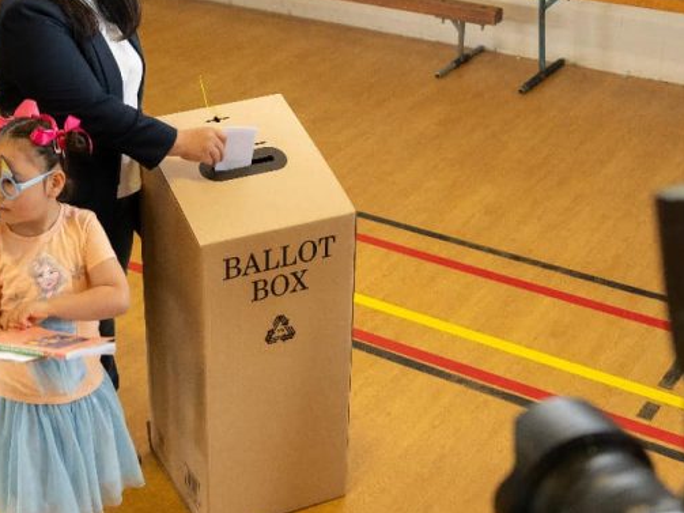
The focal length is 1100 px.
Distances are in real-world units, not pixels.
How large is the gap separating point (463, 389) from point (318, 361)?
2.49 ft

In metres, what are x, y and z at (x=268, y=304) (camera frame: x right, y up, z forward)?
(-0.16, -0.10, 2.38)

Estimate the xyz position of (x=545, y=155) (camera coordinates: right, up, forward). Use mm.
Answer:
(856, 428, 4664)

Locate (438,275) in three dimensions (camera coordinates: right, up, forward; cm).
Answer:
(32, -6, 375)

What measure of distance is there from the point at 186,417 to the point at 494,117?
2.86 metres

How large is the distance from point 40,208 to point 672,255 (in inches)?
64.0

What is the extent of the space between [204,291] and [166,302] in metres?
0.29

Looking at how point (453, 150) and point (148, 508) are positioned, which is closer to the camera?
point (148, 508)

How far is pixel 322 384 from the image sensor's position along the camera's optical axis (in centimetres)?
257

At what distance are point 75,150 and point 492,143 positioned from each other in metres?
2.74

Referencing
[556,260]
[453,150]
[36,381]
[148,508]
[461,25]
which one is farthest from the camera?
[461,25]

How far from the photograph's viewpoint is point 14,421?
2256mm

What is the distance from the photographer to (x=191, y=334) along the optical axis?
242 cm

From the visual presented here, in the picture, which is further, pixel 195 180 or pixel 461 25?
pixel 461 25

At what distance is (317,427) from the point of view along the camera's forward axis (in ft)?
8.60

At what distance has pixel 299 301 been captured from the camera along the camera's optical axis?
2.43 meters

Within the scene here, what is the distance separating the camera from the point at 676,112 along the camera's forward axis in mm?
5109

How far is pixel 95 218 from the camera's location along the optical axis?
90.2 inches

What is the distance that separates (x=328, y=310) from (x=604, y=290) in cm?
149

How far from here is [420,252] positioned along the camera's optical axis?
3902mm

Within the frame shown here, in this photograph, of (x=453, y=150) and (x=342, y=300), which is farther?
(x=453, y=150)

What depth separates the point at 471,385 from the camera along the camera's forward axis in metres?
3.18

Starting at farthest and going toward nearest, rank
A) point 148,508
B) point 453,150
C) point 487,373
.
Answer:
point 453,150, point 487,373, point 148,508
